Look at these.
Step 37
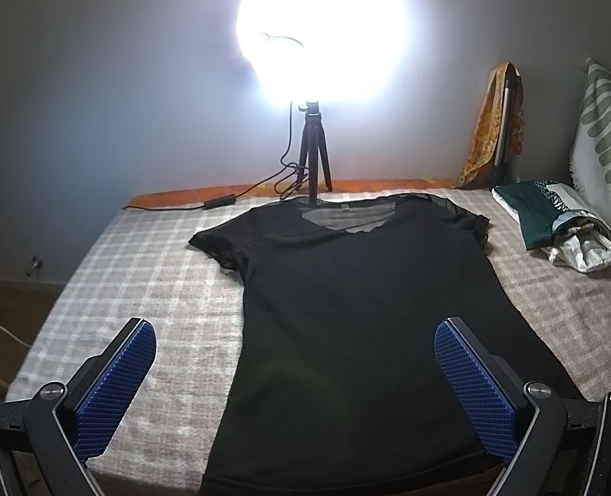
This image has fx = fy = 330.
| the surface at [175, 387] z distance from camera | 0.335 metres |
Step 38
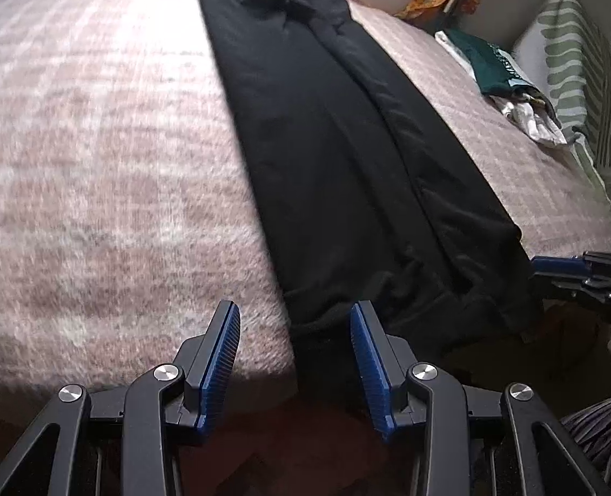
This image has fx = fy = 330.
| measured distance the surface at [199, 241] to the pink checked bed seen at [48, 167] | 0.093 metres |
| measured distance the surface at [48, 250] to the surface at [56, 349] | 0.044 metres |
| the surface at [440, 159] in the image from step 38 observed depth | 0.247 metres |
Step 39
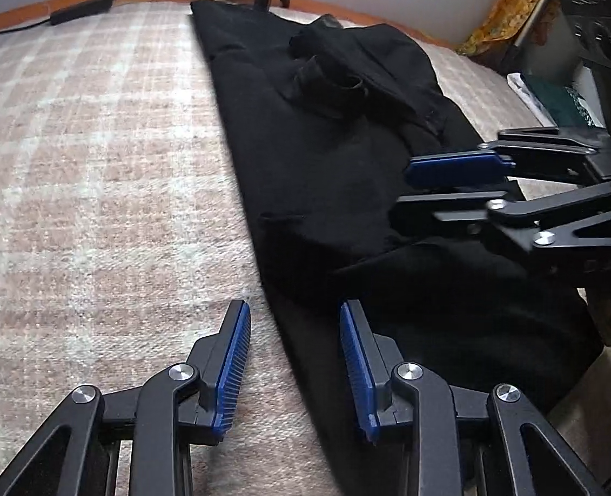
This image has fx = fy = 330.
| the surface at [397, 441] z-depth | 0.068 metres |
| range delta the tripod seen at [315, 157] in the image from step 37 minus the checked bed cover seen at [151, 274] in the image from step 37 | 0.137 metres |
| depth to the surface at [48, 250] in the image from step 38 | 0.113 metres |
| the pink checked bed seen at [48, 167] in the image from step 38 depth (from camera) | 0.130 metres |
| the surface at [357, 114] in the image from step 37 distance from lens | 0.685 metres |
